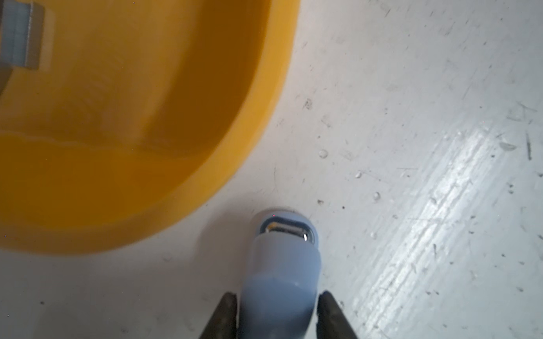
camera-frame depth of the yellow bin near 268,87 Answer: 5.2 cm.
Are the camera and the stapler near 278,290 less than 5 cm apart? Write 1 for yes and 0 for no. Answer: 0
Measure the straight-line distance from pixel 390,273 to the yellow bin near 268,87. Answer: 10.4 cm.
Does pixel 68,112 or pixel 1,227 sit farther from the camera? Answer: Pixel 68,112.
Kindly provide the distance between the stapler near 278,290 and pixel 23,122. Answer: 13.2 cm.
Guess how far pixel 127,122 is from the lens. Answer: 12.0 cm.
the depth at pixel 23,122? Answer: 12.1 cm.
